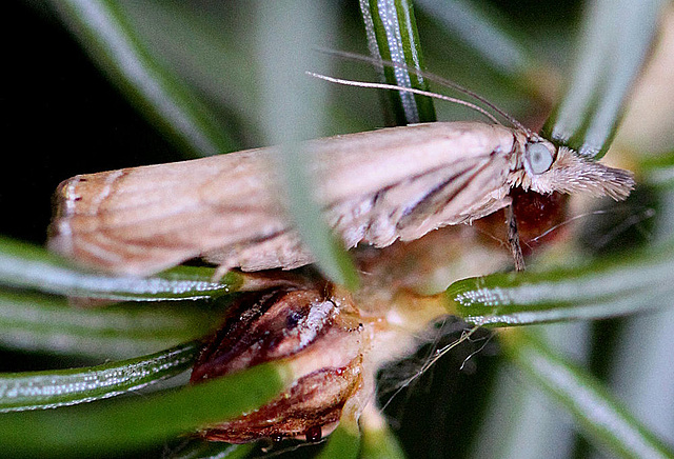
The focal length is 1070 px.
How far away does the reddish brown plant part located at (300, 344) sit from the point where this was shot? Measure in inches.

0.8 inches

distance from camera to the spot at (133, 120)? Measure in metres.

0.026 metres

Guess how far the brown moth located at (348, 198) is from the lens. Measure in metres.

0.024 metres

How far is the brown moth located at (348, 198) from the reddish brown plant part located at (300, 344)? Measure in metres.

0.004 metres

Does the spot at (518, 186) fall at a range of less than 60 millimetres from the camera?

yep

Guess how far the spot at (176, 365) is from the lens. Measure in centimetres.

2.1 centimetres

